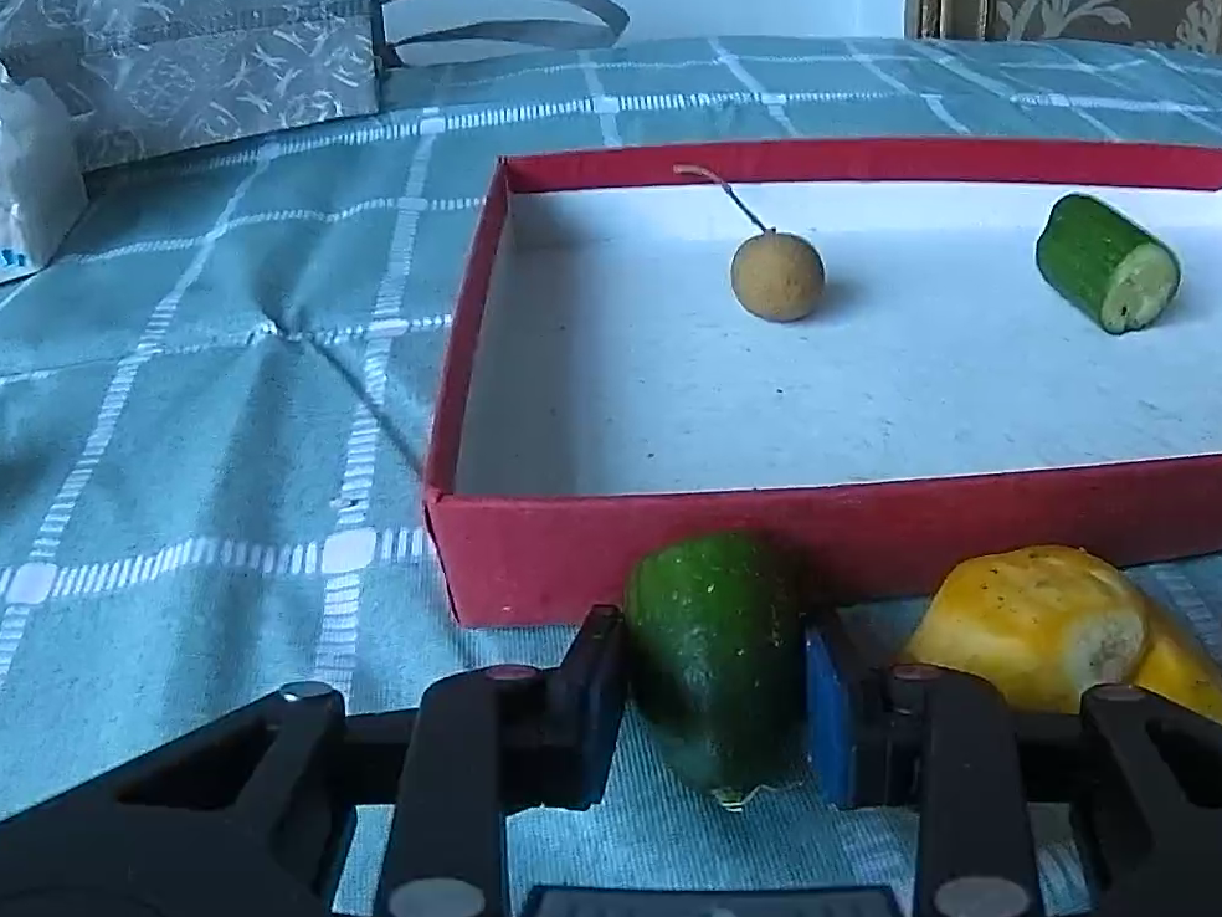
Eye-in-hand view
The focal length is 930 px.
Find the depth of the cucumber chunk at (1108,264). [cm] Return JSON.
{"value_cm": 26.4}

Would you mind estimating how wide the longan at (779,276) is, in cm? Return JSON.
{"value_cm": 2.8}

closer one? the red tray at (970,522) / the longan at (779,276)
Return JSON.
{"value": "red tray"}

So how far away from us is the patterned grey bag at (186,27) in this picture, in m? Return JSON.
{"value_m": 0.408}

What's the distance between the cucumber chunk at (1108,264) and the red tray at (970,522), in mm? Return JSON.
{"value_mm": 136}

